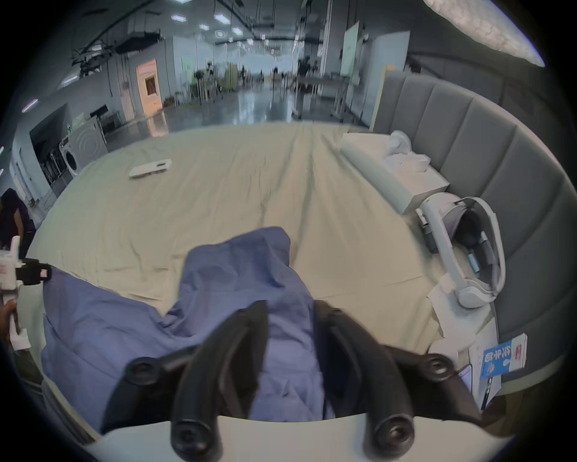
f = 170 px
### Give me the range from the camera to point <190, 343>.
Depth: 0.162 metres.

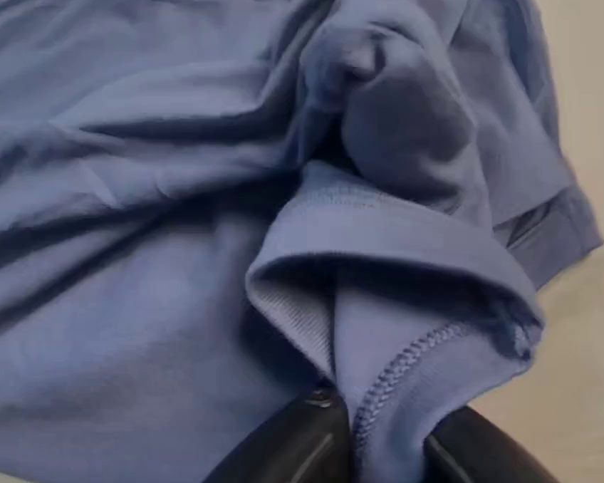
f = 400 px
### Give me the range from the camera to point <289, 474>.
Depth: 0.066 metres.

